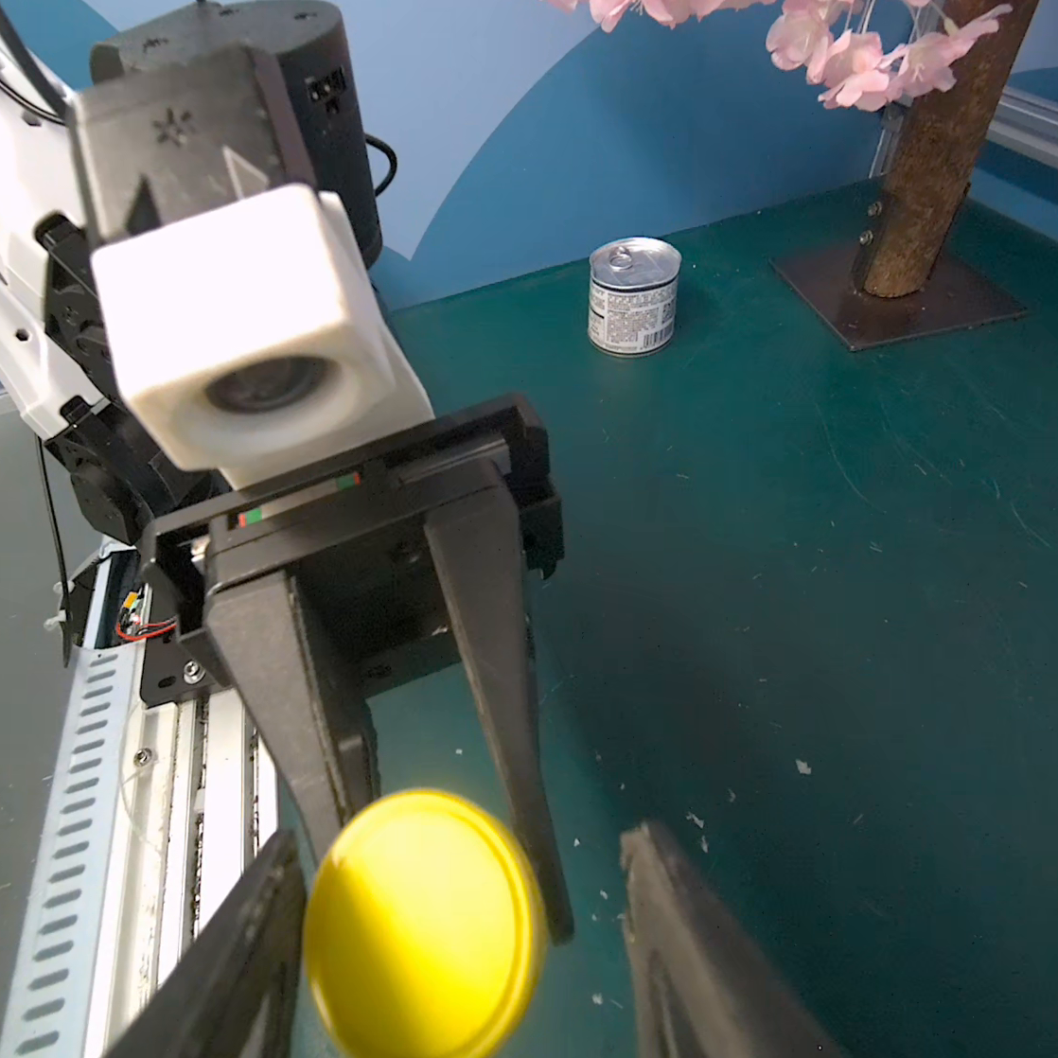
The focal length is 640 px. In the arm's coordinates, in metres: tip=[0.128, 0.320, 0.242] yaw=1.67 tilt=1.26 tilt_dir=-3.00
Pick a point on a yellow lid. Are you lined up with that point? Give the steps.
Yellow lid: pixel (422, 937)
Going straight down, the gripper lands at: (457, 872)
Offset right in the image ≈ -0.004 m
Offset up in the image ≈ -0.010 m
Image right, in the arm's axes = (cos(yaw), sin(yaw)) = (cos(1.67), sin(1.67)) = (-0.099, 0.995)
Image up, in the arm's axes = (-sin(yaw), cos(yaw)) = (-0.995, -0.099)
Move = offset right × image right + offset up × image up = -0.004 × (-0.099, 0.995) + (-0.010) × (-0.995, -0.099) = (0.010, -0.003) m
New position = tip + move = (0.128, 0.320) + (0.010, -0.003) = (0.138, 0.317) m
Length of the move = √(0.010² + (-0.003)²) = 0.010 m
Lined up (within 0.02 m)? 0.010 < 0.02, so yes
